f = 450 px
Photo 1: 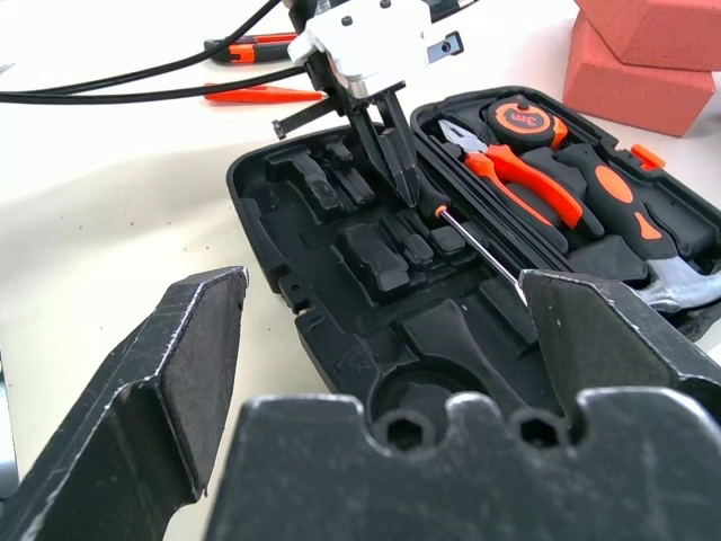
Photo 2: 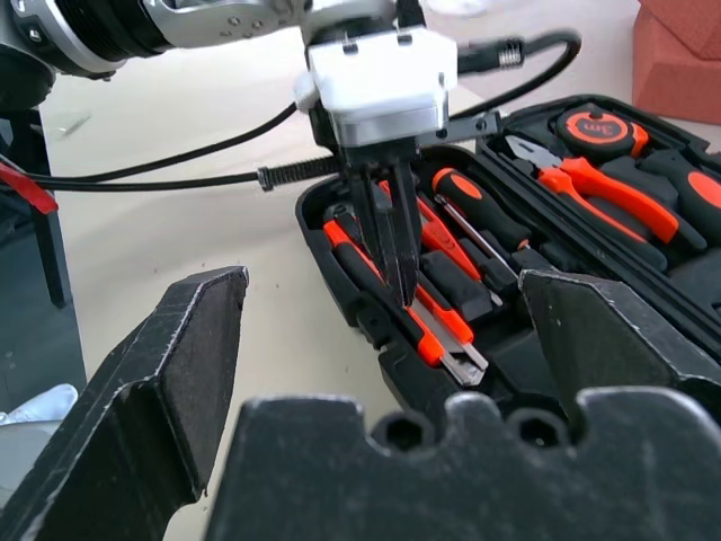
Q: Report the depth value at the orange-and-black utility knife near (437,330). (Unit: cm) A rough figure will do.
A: 23
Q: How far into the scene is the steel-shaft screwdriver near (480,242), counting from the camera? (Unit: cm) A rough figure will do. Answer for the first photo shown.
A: 27
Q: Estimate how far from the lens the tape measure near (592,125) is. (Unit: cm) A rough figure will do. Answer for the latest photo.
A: 34
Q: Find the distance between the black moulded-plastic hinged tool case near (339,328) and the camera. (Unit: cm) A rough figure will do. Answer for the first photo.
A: 23
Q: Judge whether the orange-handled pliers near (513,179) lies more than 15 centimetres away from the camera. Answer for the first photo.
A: Yes
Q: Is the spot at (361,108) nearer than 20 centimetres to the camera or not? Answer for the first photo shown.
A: No
